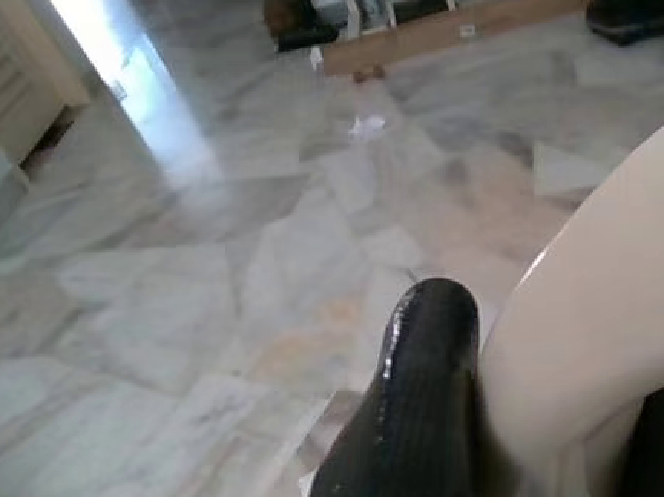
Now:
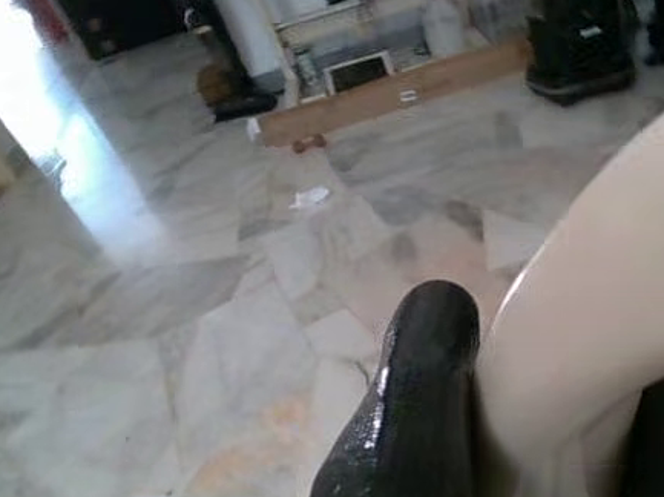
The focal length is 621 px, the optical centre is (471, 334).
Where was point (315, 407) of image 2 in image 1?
[367, 307]
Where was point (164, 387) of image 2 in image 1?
[230, 285]
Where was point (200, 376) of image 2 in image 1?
[263, 277]
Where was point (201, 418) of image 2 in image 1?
[264, 312]
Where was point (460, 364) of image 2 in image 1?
on the gripper
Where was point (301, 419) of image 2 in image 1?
[354, 317]
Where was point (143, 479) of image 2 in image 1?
[212, 360]
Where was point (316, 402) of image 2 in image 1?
[369, 303]
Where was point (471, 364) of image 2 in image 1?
on the gripper
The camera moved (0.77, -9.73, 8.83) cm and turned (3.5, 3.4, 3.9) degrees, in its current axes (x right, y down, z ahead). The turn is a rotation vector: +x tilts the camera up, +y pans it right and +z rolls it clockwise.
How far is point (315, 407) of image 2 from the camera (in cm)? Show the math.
Same point in image 1: (367, 307)
Lens distortion: small
With the camera's turn undone = (367, 307) rotated by (-3.5, -3.4, -3.9) degrees = (328, 353)
Shift in y = 353 - 407 = -54 px
Pixels from centre = 353 - 334 = 19 px
Depth = (focal length * move down - pixels from centre * move ahead) / shift = (621 * (-9.73) - 19 * 8.83) / (-54) = (-6042.33 - 167.77) / (-54) = -6210.1 / (-54) = 115.0 cm
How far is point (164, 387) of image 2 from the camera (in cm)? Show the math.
Same point in image 1: (230, 285)
Lens distortion: small
With the camera's turn undone = (230, 285) rotated by (-3.5, -3.4, -3.9) degrees = (186, 340)
Shift in y = 340 - 387 = -47 px
Pixels from centre = 340 - 334 = 6 px
Depth = (focal length * move down - pixels from centre * move ahead) / shift = (621 * (-9.73) - 6 * 8.83) / (-47) = (-6042.33 - 52.98) / (-47) = -6095.31 / (-47) = 129.7 cm
